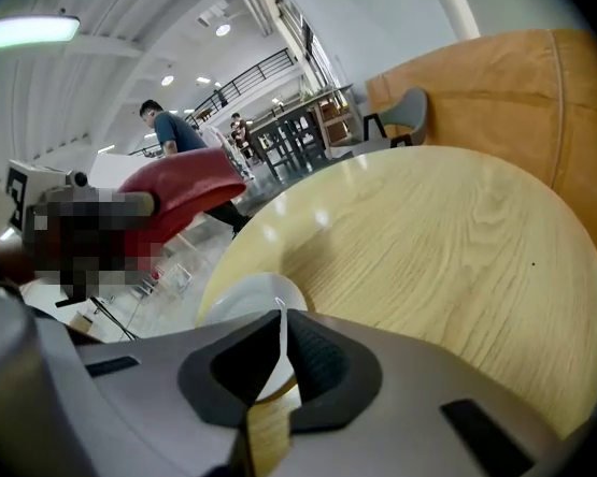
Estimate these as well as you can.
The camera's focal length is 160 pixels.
| depth at the plate seen at (x=244, y=299) | 206 millimeters. |
| the surface at (x=342, y=202) depth from viewpoint | 278 millimeters. |
| camera range to the surface at (x=386, y=100) | 1009 millimeters. |
| depth margin the surface at (x=378, y=92) over the surface at (x=209, y=182) | 920 millimeters. |
| the surface at (x=239, y=278) / the plate seen at (x=244, y=299) distance | 47 millimeters. |
